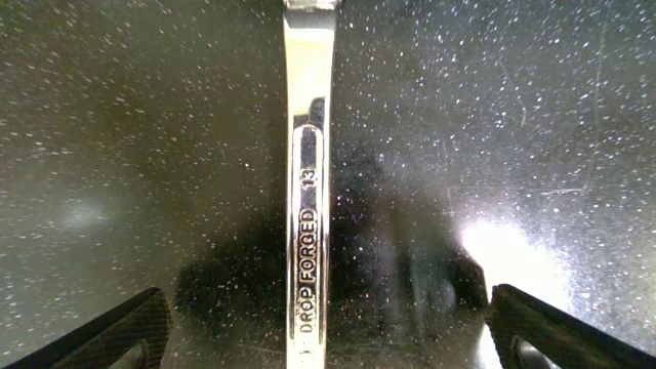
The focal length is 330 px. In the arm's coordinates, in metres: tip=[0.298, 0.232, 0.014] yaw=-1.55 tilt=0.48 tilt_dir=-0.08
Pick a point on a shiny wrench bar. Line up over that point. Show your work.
Shiny wrench bar: at (310, 206)
Going straight down, the gripper lands at: (322, 302)
Offset right in the picture ≈ -0.004 m
Offset up in the picture ≈ 0.029 m
Picture right, in the arm's axes = (cos(yaw), sin(yaw)) = (cos(-1.55), sin(-1.55)) = (0.021, -1.000)
Picture up, in the arm's axes = (-sin(yaw), cos(yaw)) = (1.000, 0.021)
Move = offset right × picture right + offset up × picture up = -0.004 × (0.021, -1.000) + 0.029 × (1.000, 0.021) = (0.029, 0.005) m
Goal = tip + move = (0.298, 0.232) + (0.029, 0.005) = (0.327, 0.237) m
Distance to move = √(0.029² + 0.005²) = 0.029 m
Lined up to begin with (within 0.02 m)? 0.029 ≥ 0.02, so no
